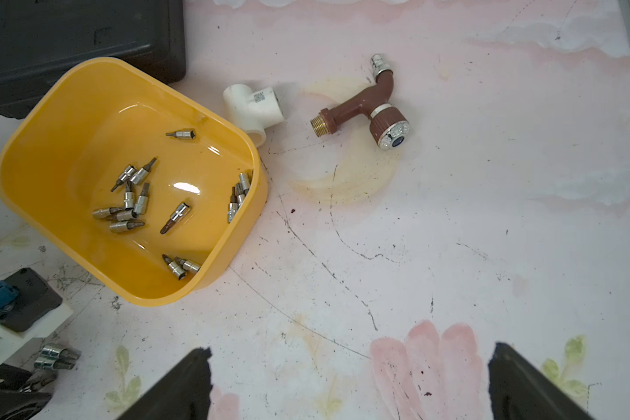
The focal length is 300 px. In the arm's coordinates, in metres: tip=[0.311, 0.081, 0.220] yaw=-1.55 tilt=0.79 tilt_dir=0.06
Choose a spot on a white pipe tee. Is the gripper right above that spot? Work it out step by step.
White pipe tee: pixel (254, 109)
Going straight down, the gripper lands at: (356, 320)
Error right in the image ≈ -0.107 m
Error up in the image ≈ 0.196 m
Image right, in the arm's axes = (cos(yaw), sin(yaw)) = (cos(-1.55), sin(-1.55)) = (0.021, -1.000)
Image up, in the arm's axes = (-sin(yaw), cos(yaw)) = (1.000, 0.021)
Move = error right × image right + error up × image up = -0.107 × (0.021, -1.000) + 0.196 × (1.000, 0.021) = (0.194, 0.111) m
New position = tip + move = (0.311, 0.081) + (0.194, 0.111) = (0.505, 0.192) m
Distance to move = √(0.194² + 0.111²) = 0.224 m
Lined up (within 0.02 m)? 0.224 ≥ 0.02, so no
